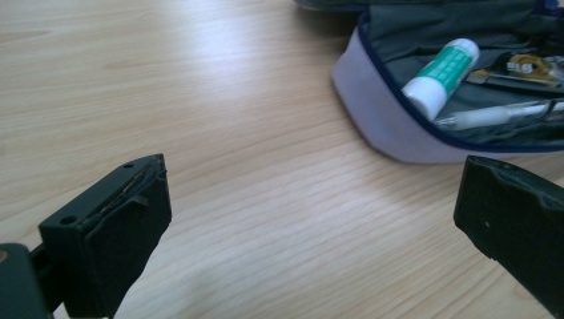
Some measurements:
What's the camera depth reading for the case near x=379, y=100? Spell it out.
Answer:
One hundred sixty-three millimetres
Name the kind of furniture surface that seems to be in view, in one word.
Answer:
Table
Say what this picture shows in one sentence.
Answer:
A gripper's two black fingers are over a light wooden surface, with an open case holding a green and white tube and other small items in the upper right.
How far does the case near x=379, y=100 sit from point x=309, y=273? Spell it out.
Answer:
One hundred millimetres
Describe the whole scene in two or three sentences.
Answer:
An open fabric case with a pale outside and dark lining sits at the top right of a light wood-grain surface. Inside it are a white and green tube, a clear and white pen-like item, and something with yellow parts. Two black gripper fingers reach in from the lower left and right edges, and the surface between them is empty.
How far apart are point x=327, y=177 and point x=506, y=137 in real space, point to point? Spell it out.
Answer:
One hundred thirteen millimetres
